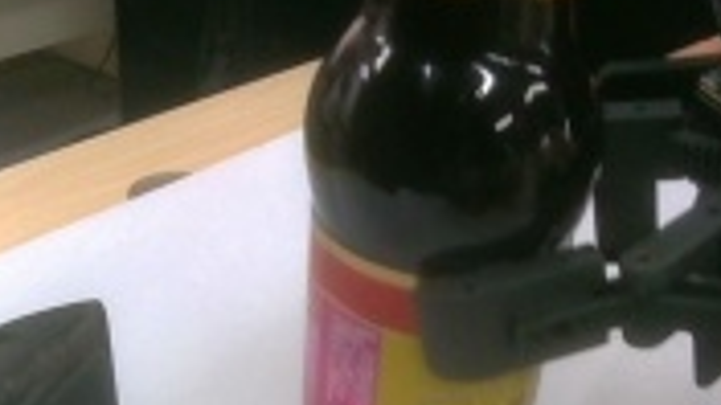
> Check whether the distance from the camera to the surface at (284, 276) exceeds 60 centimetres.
no
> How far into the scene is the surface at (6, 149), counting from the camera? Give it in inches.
75.7 inches
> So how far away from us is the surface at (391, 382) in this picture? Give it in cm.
19.8 centimetres
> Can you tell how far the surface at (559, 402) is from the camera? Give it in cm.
34.9 centimetres
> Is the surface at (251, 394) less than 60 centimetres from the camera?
yes
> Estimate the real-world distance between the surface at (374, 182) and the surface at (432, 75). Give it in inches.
0.9 inches
